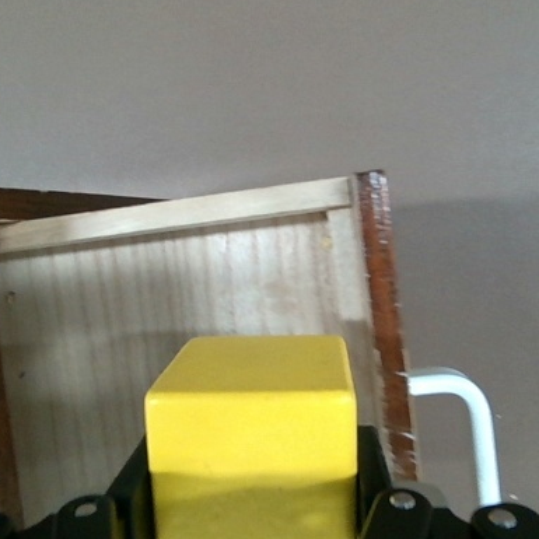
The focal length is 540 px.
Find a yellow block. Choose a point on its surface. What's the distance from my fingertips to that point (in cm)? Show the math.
Where the fingertips would meet: at (260, 452), depth ≈ 16.4 cm
Yellow block: at (251, 415), depth ≈ 12.7 cm
Forward = object depth - fingertip depth = 12.7 - 16.4 = -3.7 cm
Right of the fingertips ≈ 0.0 cm
Down from the fingertips ≈ -2.2 cm
Distance = sqrt(forward^2 + right^2 + down^2) = sqrt((-3.7)^2 + 0.0^2 + (-2.2)^2) = 4.3 cm
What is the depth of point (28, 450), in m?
0.22
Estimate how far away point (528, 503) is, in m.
0.35
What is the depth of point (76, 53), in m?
0.37
